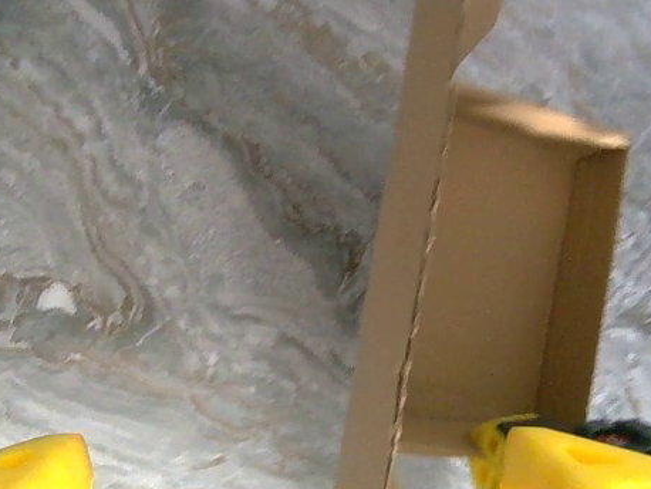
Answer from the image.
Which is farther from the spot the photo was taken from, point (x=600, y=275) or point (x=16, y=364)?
Point (x=600, y=275).

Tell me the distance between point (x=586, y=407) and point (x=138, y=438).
~28.1 cm.

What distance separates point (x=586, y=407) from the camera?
~35.4 cm.

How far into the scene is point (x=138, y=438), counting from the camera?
~34.5 cm.

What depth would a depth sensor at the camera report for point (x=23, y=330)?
~31.2 cm.

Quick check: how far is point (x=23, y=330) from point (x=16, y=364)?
~2.0 cm.

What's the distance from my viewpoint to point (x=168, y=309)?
~35.0 cm.

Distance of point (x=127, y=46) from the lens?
~33.2 cm.

